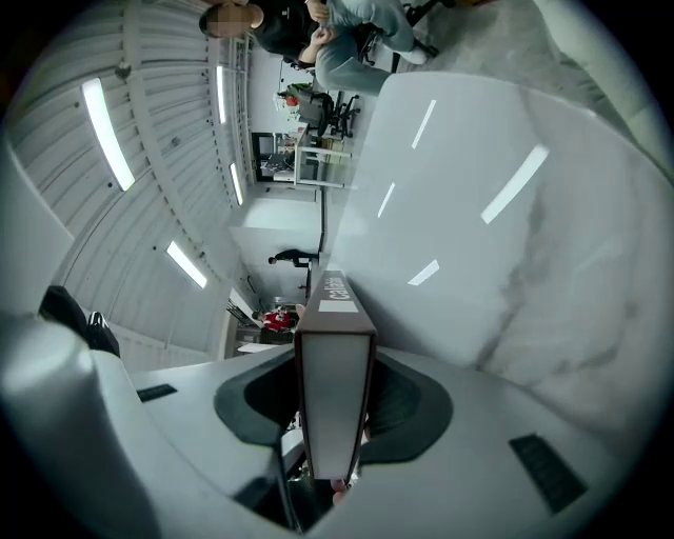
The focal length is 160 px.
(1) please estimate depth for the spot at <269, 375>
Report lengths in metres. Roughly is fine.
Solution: That's 0.06 metres.
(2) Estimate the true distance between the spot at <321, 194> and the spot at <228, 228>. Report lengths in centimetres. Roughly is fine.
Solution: Approximately 289 centimetres.
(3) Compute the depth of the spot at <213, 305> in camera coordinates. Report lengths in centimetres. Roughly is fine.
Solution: Maybe 317 centimetres.
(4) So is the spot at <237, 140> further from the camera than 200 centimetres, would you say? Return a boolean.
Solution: true
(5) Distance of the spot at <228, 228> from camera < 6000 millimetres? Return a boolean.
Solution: true
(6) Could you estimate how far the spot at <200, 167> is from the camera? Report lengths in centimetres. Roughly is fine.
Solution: Its depth is about 231 centimetres.
